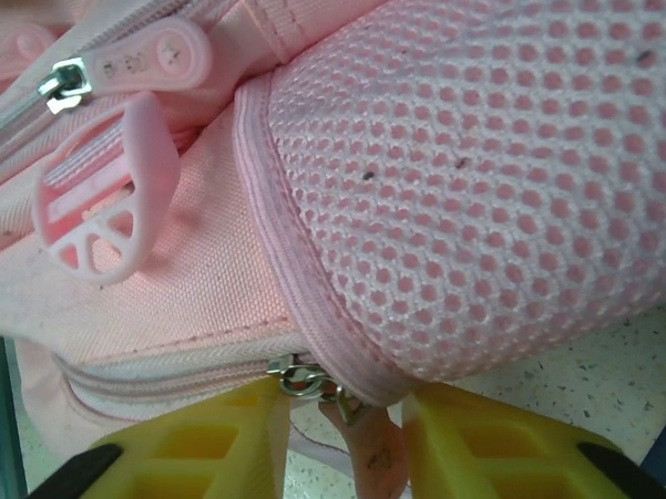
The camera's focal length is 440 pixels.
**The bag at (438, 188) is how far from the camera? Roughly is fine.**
74 mm.

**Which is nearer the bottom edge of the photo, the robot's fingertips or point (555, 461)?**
Point (555, 461).

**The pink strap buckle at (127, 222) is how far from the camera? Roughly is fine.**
90 mm.

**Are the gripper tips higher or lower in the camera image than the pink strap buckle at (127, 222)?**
Lower.

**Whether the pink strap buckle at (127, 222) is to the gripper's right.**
No.

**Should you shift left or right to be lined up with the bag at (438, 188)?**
Right.

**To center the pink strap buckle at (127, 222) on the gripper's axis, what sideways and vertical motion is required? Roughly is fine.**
Left: 46 mm, up: 35 mm.

